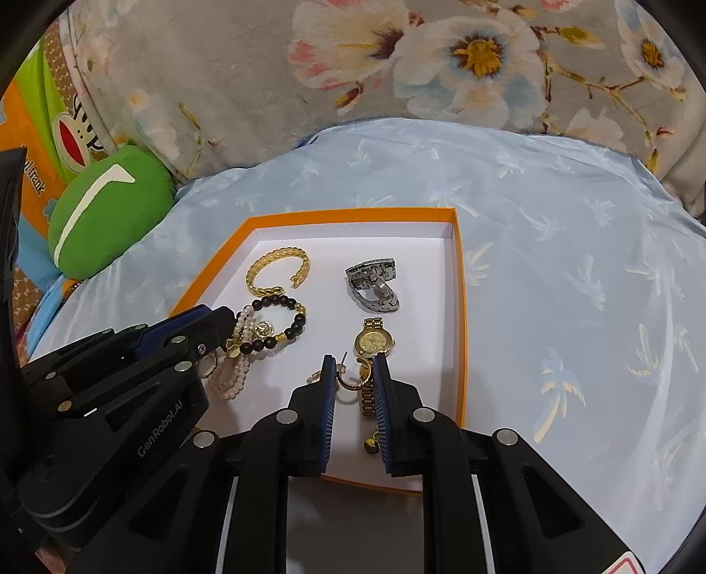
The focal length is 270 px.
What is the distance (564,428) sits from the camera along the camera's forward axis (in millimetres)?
104

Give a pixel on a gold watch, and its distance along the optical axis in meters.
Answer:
(374, 345), 0.162 meters

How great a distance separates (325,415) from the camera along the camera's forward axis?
80mm

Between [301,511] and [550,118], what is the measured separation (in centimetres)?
51.0

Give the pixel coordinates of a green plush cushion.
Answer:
(110,212)

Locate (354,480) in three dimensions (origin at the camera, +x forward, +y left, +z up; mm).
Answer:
(114, 0, -91)

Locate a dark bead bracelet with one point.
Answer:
[283, 325]

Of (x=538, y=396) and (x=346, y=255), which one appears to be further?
(x=346, y=255)

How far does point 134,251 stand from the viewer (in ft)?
1.19

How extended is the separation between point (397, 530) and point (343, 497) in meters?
0.03

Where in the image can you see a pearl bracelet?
(234, 375)

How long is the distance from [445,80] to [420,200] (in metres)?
0.20

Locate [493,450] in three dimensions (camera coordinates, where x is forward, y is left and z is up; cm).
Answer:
(6.1, -3.9, -4.3)

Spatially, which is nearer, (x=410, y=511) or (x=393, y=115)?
(x=410, y=511)

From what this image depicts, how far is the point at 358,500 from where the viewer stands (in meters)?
0.10

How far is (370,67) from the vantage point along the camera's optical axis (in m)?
0.27

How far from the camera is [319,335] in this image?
183 millimetres

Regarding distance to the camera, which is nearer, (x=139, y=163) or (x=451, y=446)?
(x=451, y=446)

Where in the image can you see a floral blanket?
(397, 58)

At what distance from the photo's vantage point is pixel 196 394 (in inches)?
2.94

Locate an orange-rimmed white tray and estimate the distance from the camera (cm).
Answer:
[461,283], 15.5 cm

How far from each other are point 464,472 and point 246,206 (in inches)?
14.40

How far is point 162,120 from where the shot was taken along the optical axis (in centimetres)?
34.3
